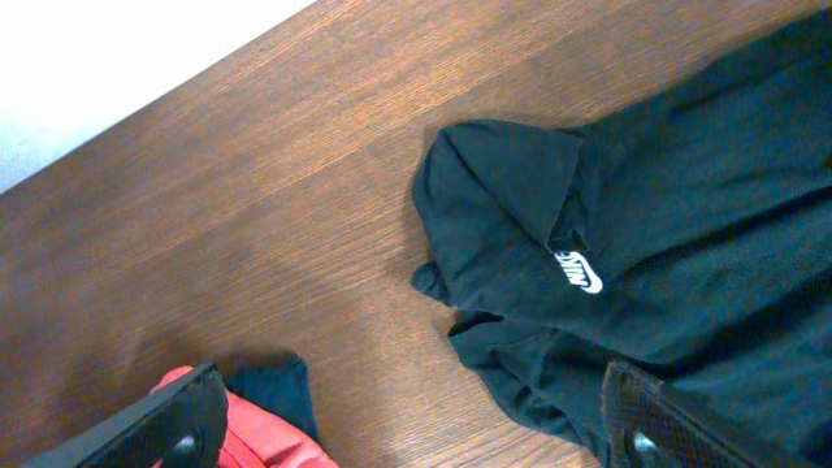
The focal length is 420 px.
**Question:** Would the dark shirt fabric at (273, 388) mostly fit inside a crop of the image's left half?
**Answer:** Yes

**Question:** Would tapping the white chest logo from the right move it closer to the middle of the image?
**Answer:** Yes

**Question:** For the shortest reach from an image edge to the white chest logo, should the arm enter from the right or left edge?
**Answer:** Right

